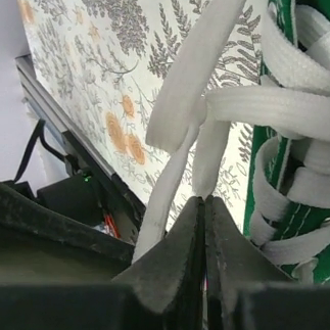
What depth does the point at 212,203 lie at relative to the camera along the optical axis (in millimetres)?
133

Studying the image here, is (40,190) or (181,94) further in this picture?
(40,190)

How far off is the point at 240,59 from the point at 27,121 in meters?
0.621

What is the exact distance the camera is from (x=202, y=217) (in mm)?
119

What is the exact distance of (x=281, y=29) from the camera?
0.106 meters

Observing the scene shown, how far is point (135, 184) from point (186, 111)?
0.973 ft

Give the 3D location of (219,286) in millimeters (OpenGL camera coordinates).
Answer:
(9, -20, -75)

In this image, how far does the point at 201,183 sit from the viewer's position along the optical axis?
14.3 centimetres

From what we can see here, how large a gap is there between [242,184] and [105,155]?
0.242 m

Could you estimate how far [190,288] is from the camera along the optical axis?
74mm

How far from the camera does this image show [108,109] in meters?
0.402

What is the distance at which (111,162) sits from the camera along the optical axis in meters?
0.454

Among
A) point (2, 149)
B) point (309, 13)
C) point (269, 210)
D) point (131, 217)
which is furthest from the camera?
point (2, 149)

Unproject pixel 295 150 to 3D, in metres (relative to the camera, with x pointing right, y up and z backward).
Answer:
(0.034, 0.004, -0.110)

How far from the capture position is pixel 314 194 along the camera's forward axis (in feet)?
0.362

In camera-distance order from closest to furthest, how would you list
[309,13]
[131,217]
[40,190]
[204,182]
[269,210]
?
[309,13], [269,210], [204,182], [131,217], [40,190]

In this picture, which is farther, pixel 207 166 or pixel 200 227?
pixel 207 166

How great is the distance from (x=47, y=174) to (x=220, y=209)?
653 mm

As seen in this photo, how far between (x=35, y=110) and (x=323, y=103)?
2.131ft

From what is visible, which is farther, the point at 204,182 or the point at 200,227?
the point at 204,182

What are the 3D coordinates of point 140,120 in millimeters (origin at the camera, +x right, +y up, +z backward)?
(-18, 34, -347)

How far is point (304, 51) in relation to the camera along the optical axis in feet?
0.337

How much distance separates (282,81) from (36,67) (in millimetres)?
536
